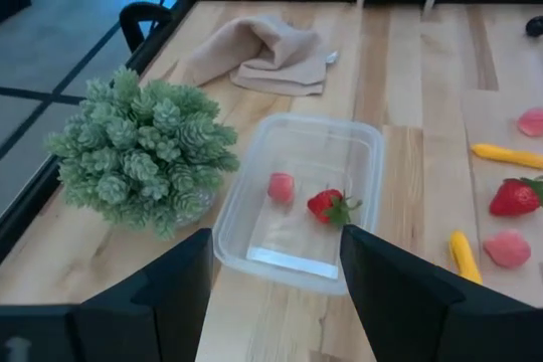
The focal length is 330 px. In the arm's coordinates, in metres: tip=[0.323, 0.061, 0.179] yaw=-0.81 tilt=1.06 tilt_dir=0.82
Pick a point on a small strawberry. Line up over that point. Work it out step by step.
Small strawberry: pixel (328, 205)
Spot straight below the gripper: below the picture
Gap right in the picture ≈ 0.051 m
Gap up in the picture ≈ 0.122 m
Picture right, in the arm's axes = (cos(yaw), sin(yaw)) = (cos(-0.81), sin(-0.81)) = (0.689, -0.724)
Picture up, in the arm's axes = (-sin(yaw), cos(yaw)) = (0.724, 0.689)
Move = gap right × picture right + gap up × picture up = 0.051 × (0.689, -0.724) + 0.122 × (0.724, 0.689) = (0.123, 0.047) m
New position = tip + move = (0.323, 0.061) + (0.123, 0.047) = (0.446, 0.108) m
Length of the move = √(0.123² + 0.047²) = 0.132 m
Already lined up (within 0.02 m)? 0.132 ≥ 0.02, so no
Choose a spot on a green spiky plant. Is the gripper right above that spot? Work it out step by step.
Green spiky plant: pixel (145, 151)
Spot straight below the gripper: below the picture
Gap right in the picture ≈ -0.094 m
Gap up in the picture ≈ 0.124 m
Picture right, in the arm's axes = (cos(yaw), sin(yaw)) = (cos(-0.81), sin(-0.81)) = (0.689, -0.724)
Picture up, in the arm's axes = (-sin(yaw), cos(yaw)) = (0.724, 0.689)
Move = gap right × picture right + gap up × picture up = -0.094 × (0.689, -0.724) + 0.124 × (0.724, 0.689) = (0.025, 0.153) m
New position = tip + move = (0.323, 0.061) + (0.025, 0.153) = (0.348, 0.214) m
Length of the move = √(0.025² + 0.153²) = 0.155 m
Lined up (within 0.02 m)? 0.155 ≥ 0.02, so no
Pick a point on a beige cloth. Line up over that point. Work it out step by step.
Beige cloth: pixel (259, 53)
Spot straight below the gripper: below the picture
Gap right in the picture ≈ -0.003 m
Gap up in the picture ≈ 0.396 m
Picture right, in the arm's axes = (cos(yaw), sin(yaw)) = (cos(-0.81), sin(-0.81)) = (0.689, -0.724)
Picture up, in the arm's axes = (-sin(yaw), cos(yaw)) = (0.724, 0.689)
Move = gap right × picture right + gap up × picture up = -0.003 × (0.689, -0.724) + 0.396 × (0.724, 0.689) = (0.285, 0.275) m
New position = tip + move = (0.323, 0.061) + (0.285, 0.275) = (0.608, 0.336) m
Length of the move = √(0.285² + 0.275²) = 0.396 m
Already lined up (within 0.02 m)? 0.396 ≥ 0.02, so no
